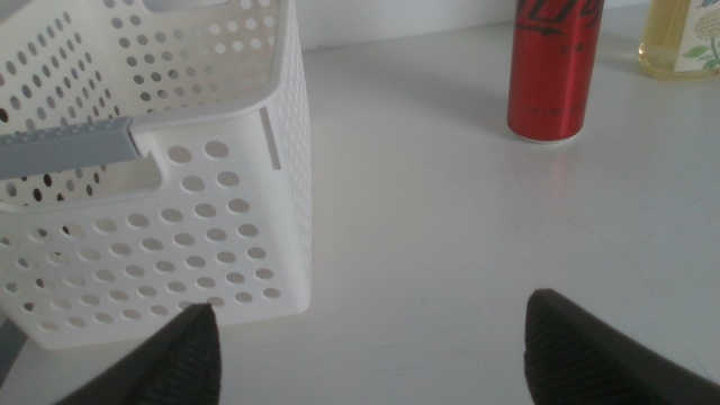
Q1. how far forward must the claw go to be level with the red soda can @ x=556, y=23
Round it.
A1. 24 centimeters

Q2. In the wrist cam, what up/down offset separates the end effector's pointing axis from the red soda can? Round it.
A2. 6 centimeters up

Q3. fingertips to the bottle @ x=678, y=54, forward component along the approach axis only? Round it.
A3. 34 centimeters

